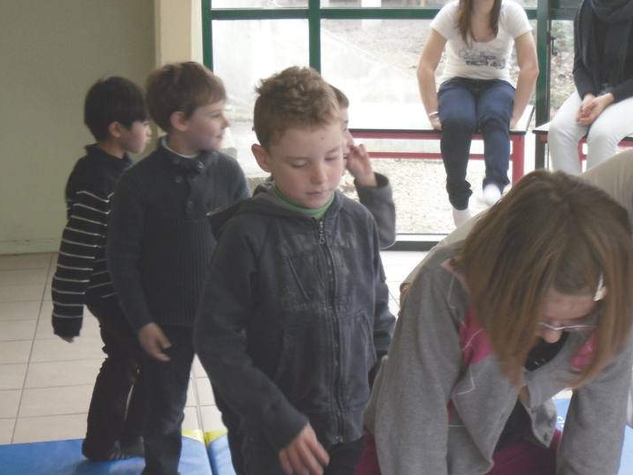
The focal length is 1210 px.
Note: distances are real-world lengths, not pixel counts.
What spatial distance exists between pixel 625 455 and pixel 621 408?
216 cm

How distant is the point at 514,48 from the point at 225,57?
5.66ft

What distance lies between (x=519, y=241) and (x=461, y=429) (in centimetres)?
38

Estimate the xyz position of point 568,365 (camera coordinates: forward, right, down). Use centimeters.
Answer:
(174, 37, 19)

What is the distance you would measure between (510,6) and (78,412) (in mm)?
3096

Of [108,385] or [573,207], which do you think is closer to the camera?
[573,207]

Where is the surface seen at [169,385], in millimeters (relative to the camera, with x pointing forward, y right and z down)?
(3586, -426, 430)

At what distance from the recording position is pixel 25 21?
7.05m

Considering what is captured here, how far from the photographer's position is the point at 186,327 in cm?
352

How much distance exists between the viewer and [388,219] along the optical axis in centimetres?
296

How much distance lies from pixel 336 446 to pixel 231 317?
379mm

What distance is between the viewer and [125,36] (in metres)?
7.06

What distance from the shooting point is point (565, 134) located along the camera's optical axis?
5994mm

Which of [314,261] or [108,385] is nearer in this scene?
[314,261]

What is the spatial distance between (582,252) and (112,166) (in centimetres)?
243

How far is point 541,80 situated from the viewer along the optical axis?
281 inches

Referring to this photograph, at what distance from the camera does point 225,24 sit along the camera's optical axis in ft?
23.6

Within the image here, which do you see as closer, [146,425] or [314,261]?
[314,261]

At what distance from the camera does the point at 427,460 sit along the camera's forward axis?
1764 millimetres

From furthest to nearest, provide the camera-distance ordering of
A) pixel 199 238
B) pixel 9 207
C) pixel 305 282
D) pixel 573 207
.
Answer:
1. pixel 9 207
2. pixel 199 238
3. pixel 305 282
4. pixel 573 207

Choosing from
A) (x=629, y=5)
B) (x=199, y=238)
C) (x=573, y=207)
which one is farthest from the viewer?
(x=629, y=5)

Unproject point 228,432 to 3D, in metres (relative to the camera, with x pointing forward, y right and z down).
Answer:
(3.26, -0.23, 0.52)

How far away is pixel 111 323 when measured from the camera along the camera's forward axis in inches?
152
